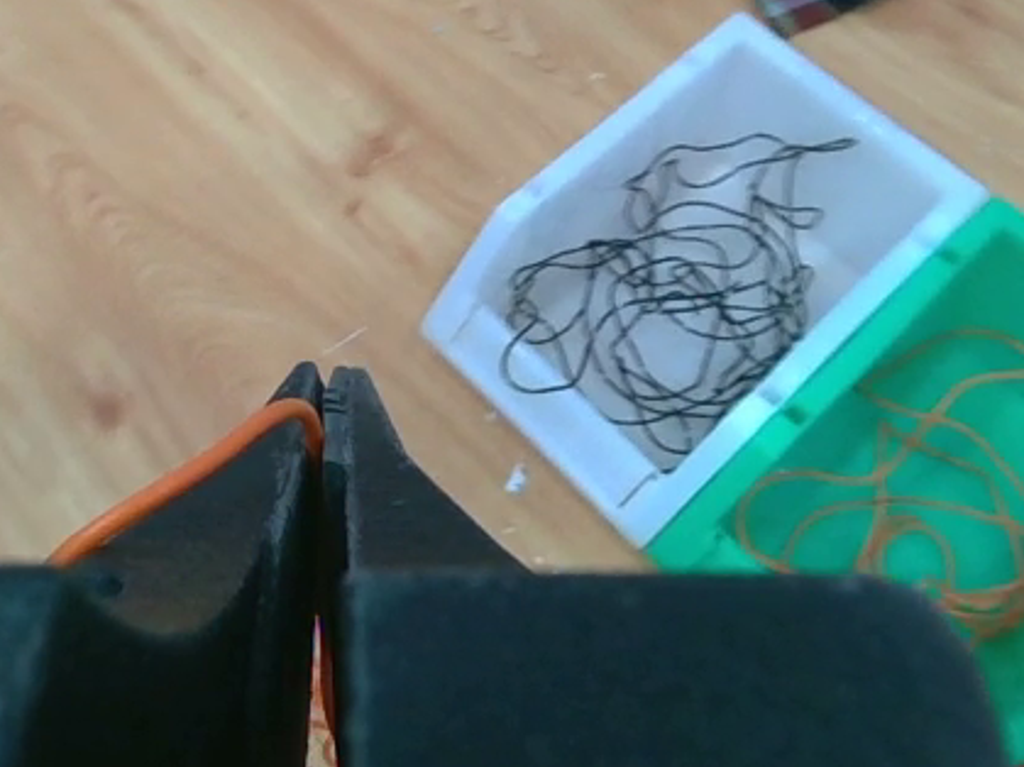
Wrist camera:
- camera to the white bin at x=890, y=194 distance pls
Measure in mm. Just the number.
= 409
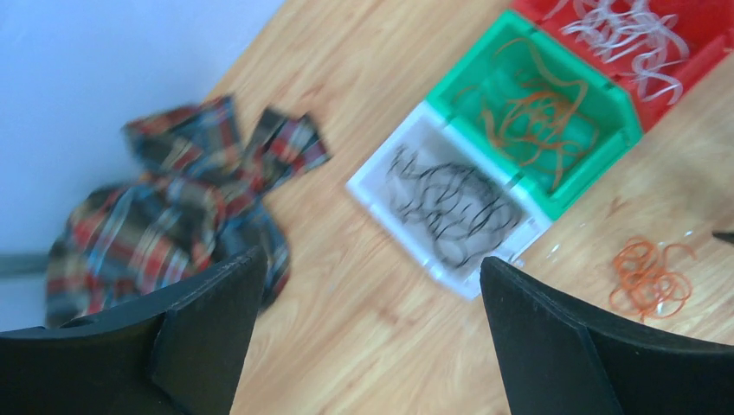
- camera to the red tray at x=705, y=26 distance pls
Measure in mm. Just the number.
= 353
